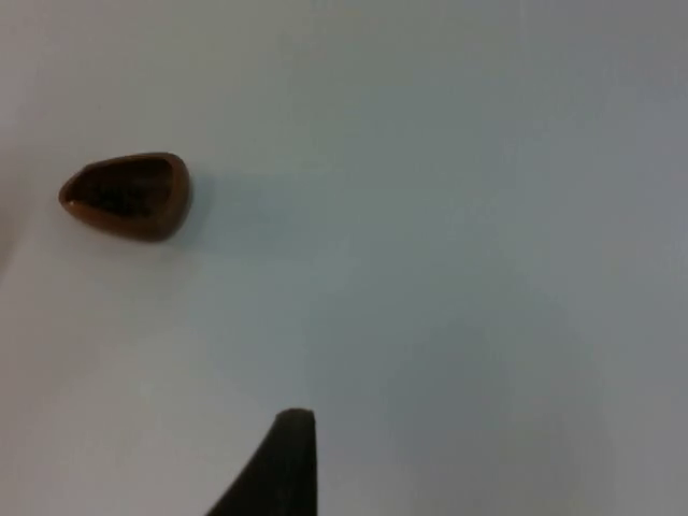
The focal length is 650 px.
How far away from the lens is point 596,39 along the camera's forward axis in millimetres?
593

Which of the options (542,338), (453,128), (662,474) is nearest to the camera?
(662,474)

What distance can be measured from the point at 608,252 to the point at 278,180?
247mm

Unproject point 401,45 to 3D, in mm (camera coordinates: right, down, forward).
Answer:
(53, -210, 598)

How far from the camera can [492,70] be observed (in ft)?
1.882

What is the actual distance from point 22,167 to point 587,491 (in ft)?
1.543

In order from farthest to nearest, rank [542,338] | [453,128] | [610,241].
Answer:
[453,128] > [610,241] > [542,338]

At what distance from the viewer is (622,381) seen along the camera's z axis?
1.321 ft

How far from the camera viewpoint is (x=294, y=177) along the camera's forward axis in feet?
1.676

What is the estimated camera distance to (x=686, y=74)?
1.841ft

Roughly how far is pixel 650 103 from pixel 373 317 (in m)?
0.306

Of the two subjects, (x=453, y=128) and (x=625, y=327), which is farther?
(x=453, y=128)

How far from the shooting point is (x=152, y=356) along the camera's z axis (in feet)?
1.397

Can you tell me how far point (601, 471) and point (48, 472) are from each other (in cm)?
31.7

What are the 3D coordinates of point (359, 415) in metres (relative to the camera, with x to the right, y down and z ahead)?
(0.010, 0.084, 0.397)

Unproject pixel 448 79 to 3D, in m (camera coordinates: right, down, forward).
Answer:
(0.092, -0.171, 0.569)

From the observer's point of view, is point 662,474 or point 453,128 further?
point 453,128

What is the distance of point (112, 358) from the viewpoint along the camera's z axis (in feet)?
1.399

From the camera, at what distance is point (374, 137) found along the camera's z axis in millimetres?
533

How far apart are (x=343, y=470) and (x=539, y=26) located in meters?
0.447

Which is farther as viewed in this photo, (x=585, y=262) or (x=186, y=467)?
(x=585, y=262)

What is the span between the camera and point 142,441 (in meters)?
0.394

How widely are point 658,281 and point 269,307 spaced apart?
0.262 metres
